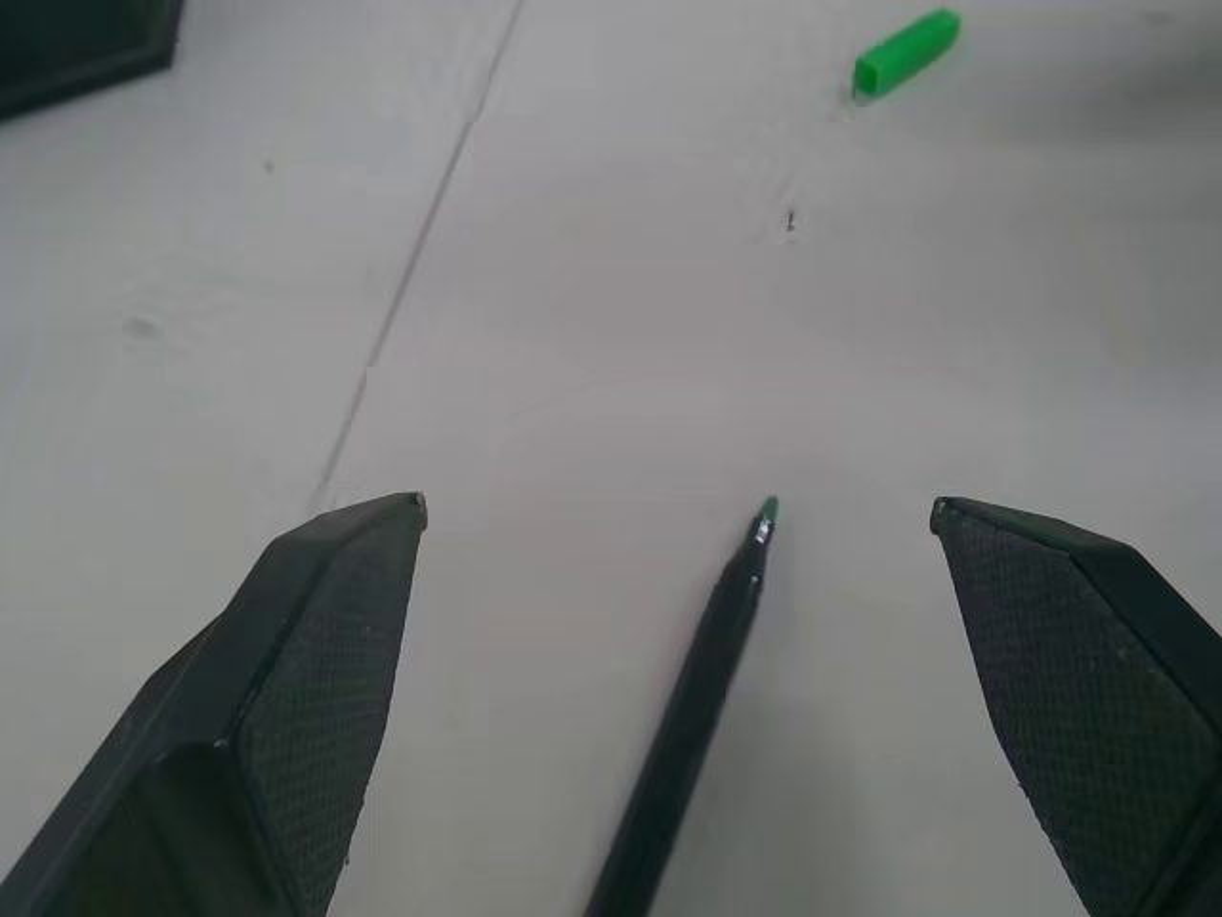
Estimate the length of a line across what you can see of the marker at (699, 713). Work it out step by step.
Physical size ~ 1.1 cm
Endpoints: (668, 702), (718, 721)
Size in pixels = sqrt((718 - 668)**2 + (721 - 702)**2) = 53 px
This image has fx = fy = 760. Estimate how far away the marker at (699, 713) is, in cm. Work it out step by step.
Distance = focal length * physical size / size in pixels = 760 * 1.1 / 53 = 15.8 cm
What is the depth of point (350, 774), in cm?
7.6
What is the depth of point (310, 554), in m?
0.073
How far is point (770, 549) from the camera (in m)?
0.168
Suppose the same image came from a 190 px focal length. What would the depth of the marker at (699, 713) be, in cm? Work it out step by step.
Distance = focal length * physical size / size in pixels = 190 * 1.1 / 53 = 3.9 cm
